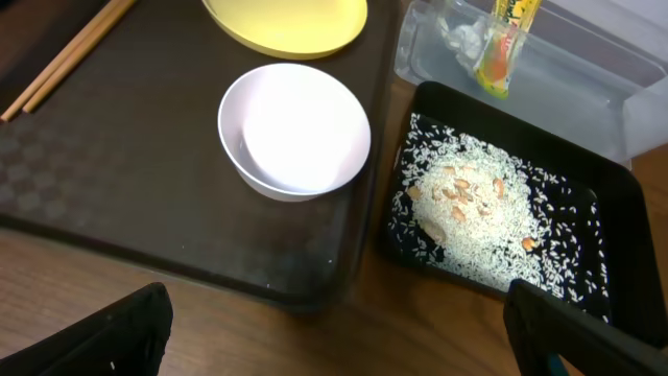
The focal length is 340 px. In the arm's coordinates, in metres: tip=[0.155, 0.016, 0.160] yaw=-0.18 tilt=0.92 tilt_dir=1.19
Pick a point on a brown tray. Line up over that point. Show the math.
Brown tray: at (121, 183)
Where the gripper would land: (269, 336)
Offset right in the image ≈ -0.123 m
Offset up in the image ≈ 0.105 m
Image right, in the arm's axes = (cos(yaw), sin(yaw)) = (cos(-0.18), sin(-0.18)) = (0.984, -0.179)
Image up, in the arm's axes = (-sin(yaw), cos(yaw)) = (0.179, 0.984)
Move = offset right × image right + offset up × image up = -0.123 × (0.984, -0.179) + 0.105 × (0.179, 0.984) = (-0.102, 0.125) m
Goal = tip + move = (0.155, 0.016) + (-0.102, 0.125) = (0.053, 0.141) m
Length of the move = √((-0.102)² + 0.125²) = 0.161 m
Already lined up (within 0.02 m)? 0.161 ≥ 0.02, so no
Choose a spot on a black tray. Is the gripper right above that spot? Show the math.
Black tray: at (442, 103)
Where the gripper would land: (269, 336)
Offset right in the image ≈ 0.158 m
Offset up in the image ≈ 0.228 m
Image right, in the arm's axes = (cos(yaw), sin(yaw)) = (cos(-0.18), sin(-0.18)) = (0.984, -0.179)
Image up, in the arm's axes = (-sin(yaw), cos(yaw)) = (0.179, 0.984)
Move = offset right × image right + offset up × image up = 0.158 × (0.984, -0.179) + 0.228 × (0.179, 0.984) = (0.196, 0.196) m
Goal = tip + move = (0.155, 0.016) + (0.196, 0.196) = (0.351, 0.212) m
Length of the move = √(0.196² + 0.196²) = 0.277 m
Lined up (within 0.02 m)? 0.277 ≥ 0.02, so no
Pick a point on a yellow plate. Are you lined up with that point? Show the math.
Yellow plate: at (293, 29)
Where the gripper would land: (269, 336)
Offset right in the image ≈ -0.002 m
Offset up in the image ≈ 0.303 m
Image right, in the arm's axes = (cos(yaw), sin(yaw)) = (cos(-0.18), sin(-0.18)) = (0.984, -0.179)
Image up, in the arm's axes = (-sin(yaw), cos(yaw)) = (0.179, 0.984)
Move = offset right × image right + offset up × image up = -0.002 × (0.984, -0.179) + 0.303 × (0.179, 0.984) = (0.052, 0.299) m
Goal = tip + move = (0.155, 0.016) + (0.052, 0.299) = (0.207, 0.315) m
Length of the move = √(0.052² + 0.299²) = 0.303 m
Lined up (within 0.02 m)? 0.303 ≥ 0.02, so no
